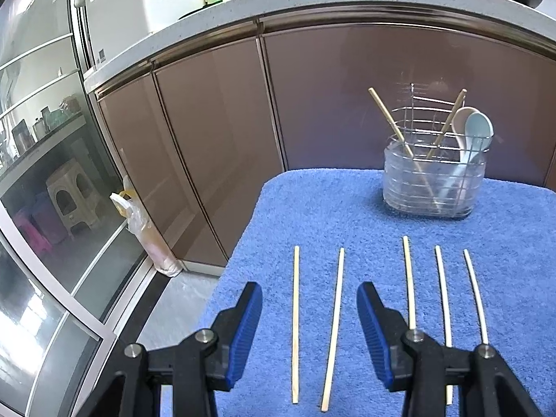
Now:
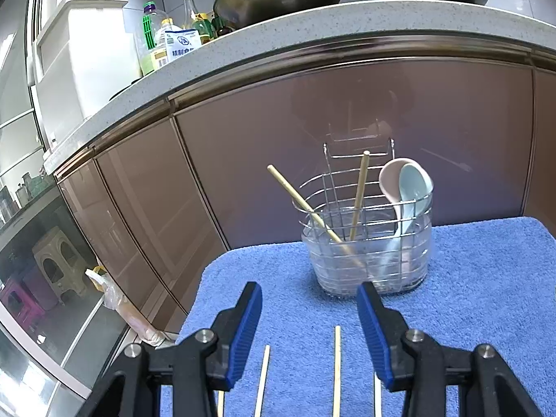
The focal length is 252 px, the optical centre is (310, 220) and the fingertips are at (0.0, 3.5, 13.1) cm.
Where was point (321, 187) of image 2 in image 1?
[401, 118]
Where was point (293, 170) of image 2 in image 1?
[368, 102]
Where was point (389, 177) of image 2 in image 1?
[458, 120]
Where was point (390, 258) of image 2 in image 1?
[453, 183]
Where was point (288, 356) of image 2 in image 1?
[361, 258]
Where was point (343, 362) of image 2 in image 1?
[412, 265]
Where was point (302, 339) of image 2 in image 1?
[374, 245]
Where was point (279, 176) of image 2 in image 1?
[377, 98]
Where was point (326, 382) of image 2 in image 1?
[399, 282]
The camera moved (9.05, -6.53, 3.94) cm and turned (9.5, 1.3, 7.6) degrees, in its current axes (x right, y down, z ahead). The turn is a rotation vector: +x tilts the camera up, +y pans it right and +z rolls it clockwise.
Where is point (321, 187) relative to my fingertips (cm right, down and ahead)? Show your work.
In image 1: (401, 118)
Lens distortion: too large to triangulate
Estimated depth ~ 37.7 cm
Right of the camera = (x - centre x) * depth / focal length = (321 - 310) * 37.7 / 252 = 1.6 cm
Down from the camera = (y - centre y) * depth / focal length = (187 - 220) * 37.7 / 252 = -4.9 cm
From the fingertips = (right, down, depth) - fingertips = (1.6, -4.9, 37.7) - (0.0, 3.5, 13.1) = (1.6, -8.4, 24.6) cm
Would closing now pinch that exact spot? no
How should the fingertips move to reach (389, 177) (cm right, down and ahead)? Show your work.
In image 1: (458, 120)
Lens distortion: too large to triangulate
Estimated depth ~ 25.8 cm
Right of the camera ~ 8.4 cm
Down from the camera ~ -4.7 cm
From the fingertips = (right, down, depth) - fingertips = (8.4, -4.7, 25.8) - (0.0, 3.5, 13.1) = (8.4, -8.2, 12.7) cm
Would closing now pinch that exact spot? no
